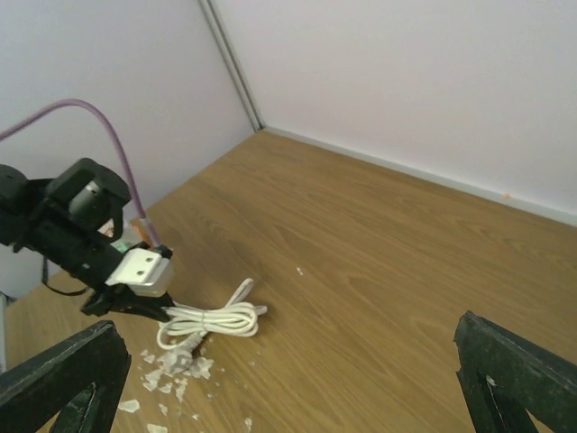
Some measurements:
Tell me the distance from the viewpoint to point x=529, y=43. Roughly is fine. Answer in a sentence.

I'd estimate 374 mm.

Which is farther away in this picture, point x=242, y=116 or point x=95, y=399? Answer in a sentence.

I'd go with point x=242, y=116.

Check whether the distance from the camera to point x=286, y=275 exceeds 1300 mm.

No.

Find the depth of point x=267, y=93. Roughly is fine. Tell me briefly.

About 864 mm from the camera.

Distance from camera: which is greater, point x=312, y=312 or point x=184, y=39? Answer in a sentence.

Point x=184, y=39 is more distant.

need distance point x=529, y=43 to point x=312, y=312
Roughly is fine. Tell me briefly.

Best guess: 399 mm.

